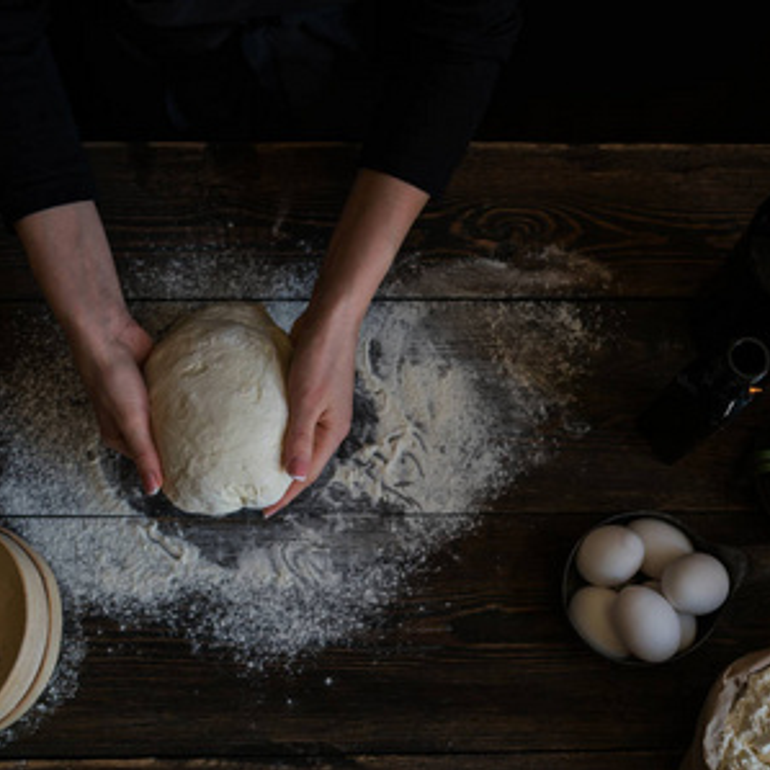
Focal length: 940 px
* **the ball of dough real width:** 0.097 m
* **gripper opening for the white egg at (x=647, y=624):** 0.041 m
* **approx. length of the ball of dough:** 0.147 m
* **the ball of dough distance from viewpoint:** 0.658 m
